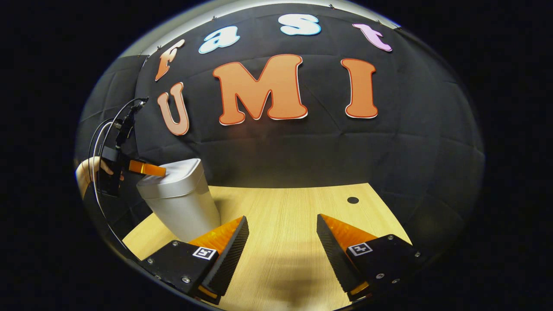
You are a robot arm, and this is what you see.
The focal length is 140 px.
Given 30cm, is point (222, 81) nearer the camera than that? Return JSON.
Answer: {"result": false}
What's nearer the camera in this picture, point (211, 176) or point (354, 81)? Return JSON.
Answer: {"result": "point (354, 81)"}
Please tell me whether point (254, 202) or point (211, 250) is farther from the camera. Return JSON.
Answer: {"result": "point (254, 202)"}
